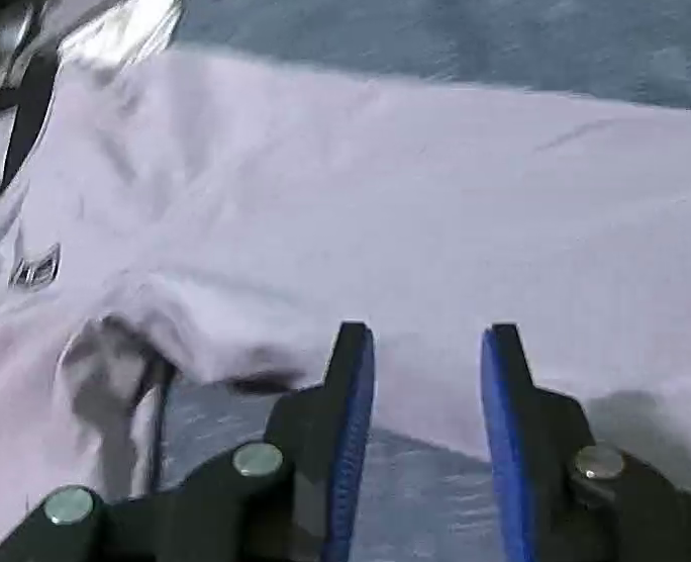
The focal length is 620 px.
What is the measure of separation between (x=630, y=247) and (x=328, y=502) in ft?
0.545

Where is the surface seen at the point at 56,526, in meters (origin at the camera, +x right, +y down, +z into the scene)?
(-0.039, 0.034, 0.073)

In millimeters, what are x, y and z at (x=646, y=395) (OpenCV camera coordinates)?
(91, 38, 174)

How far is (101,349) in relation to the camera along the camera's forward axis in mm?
302

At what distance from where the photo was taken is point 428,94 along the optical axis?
11.80 inches

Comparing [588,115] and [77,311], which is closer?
[588,115]

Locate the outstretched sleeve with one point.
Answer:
[681, 259]

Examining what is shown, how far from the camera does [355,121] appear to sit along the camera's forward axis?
31.2cm

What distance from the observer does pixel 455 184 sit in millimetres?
265

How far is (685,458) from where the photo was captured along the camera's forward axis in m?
0.158

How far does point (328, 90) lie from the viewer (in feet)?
1.087

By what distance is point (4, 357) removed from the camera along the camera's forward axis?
1.120 feet

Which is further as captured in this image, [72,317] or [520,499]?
[72,317]

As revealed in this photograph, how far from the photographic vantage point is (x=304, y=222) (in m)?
0.297

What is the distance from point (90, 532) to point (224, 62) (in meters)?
0.369

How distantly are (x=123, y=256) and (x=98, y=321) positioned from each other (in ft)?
0.143

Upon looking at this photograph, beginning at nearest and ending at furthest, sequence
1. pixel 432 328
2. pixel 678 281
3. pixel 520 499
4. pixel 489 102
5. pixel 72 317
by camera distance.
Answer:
pixel 520 499
pixel 678 281
pixel 432 328
pixel 489 102
pixel 72 317

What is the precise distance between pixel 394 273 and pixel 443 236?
0.084 feet
